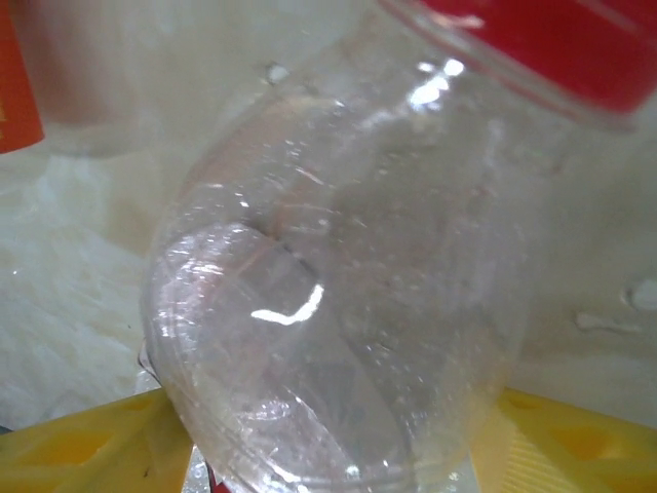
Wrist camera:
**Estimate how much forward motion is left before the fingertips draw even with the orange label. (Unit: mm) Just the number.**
35

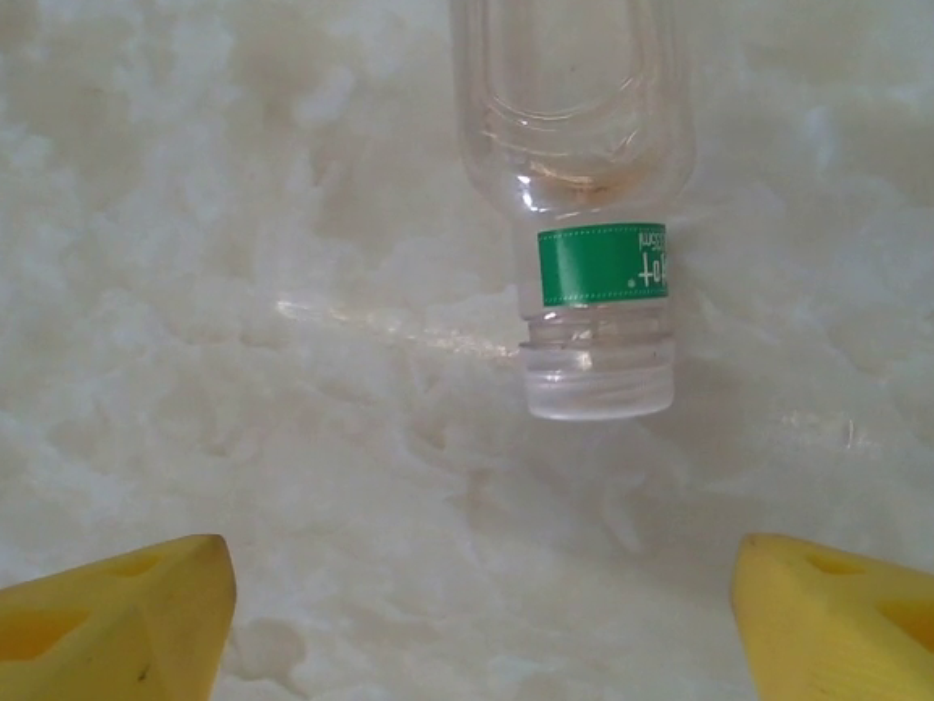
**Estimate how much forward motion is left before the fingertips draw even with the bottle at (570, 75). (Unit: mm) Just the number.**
146

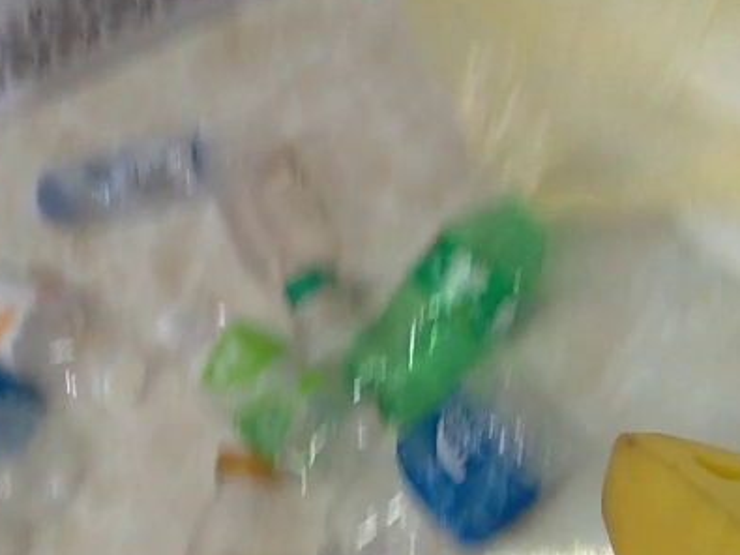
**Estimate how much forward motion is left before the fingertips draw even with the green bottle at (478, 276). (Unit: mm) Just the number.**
250

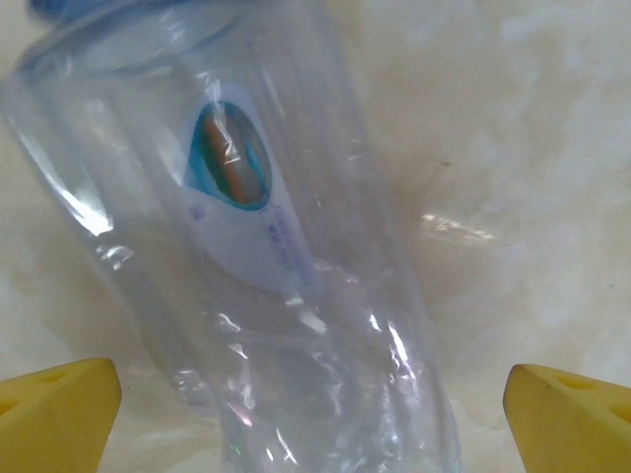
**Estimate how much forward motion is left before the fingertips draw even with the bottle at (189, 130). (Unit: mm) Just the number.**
32

